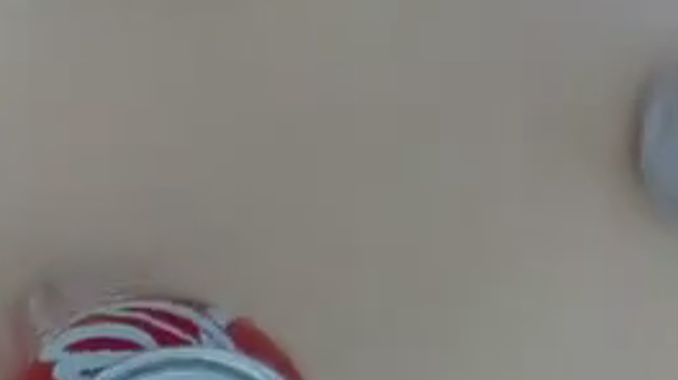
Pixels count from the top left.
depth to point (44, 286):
23.4 cm.
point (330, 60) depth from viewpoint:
27.8 cm.
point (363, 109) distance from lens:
28.3 cm.
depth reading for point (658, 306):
34.3 cm.
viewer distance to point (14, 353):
22.8 cm.
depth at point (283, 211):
26.9 cm.
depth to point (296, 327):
27.0 cm.
